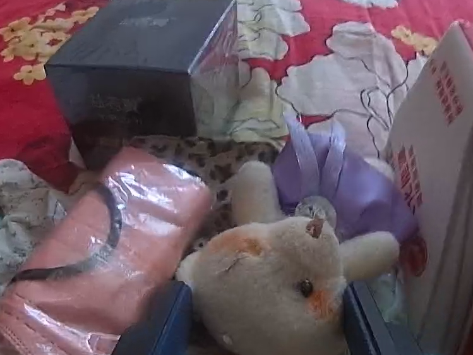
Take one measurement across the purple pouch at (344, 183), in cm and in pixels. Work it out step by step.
True span ≈ 6.0 cm
Opposite edges: (277, 153), (413, 215)
Apparent span = √((413 − 277)² + (215 − 153)²) = 149 px
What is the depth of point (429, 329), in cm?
12.5
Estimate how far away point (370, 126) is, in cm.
20.9
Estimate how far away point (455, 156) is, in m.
0.129
